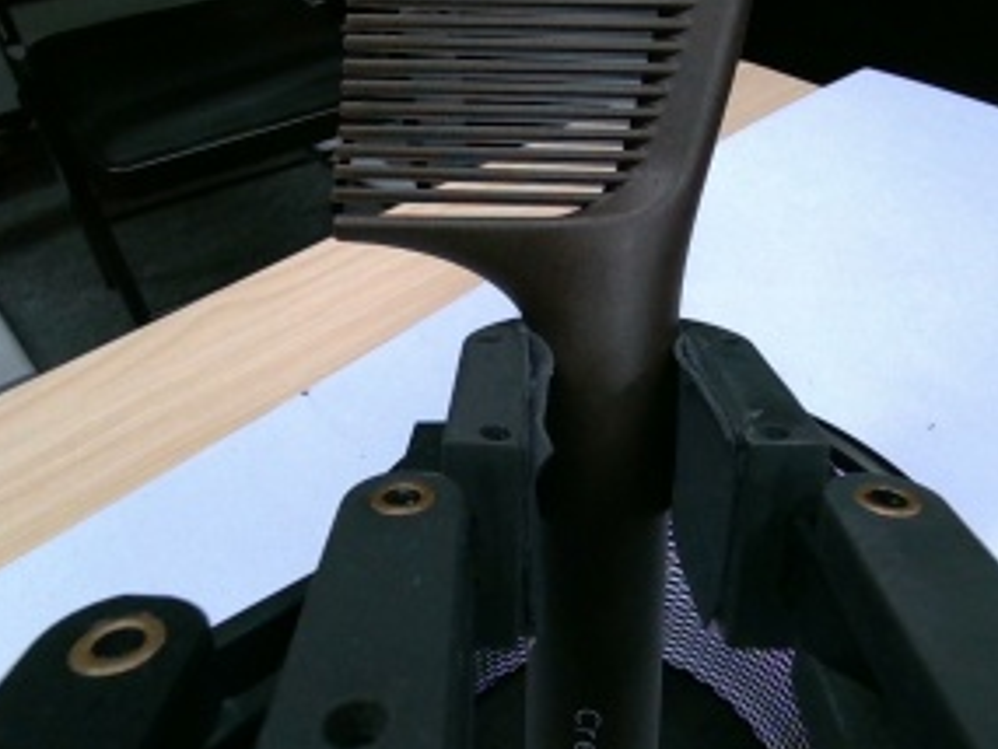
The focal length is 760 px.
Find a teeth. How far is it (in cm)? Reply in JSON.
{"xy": [509, 61], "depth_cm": 9.9}
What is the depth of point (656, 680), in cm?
11.6
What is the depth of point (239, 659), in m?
0.07
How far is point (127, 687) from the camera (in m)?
0.06
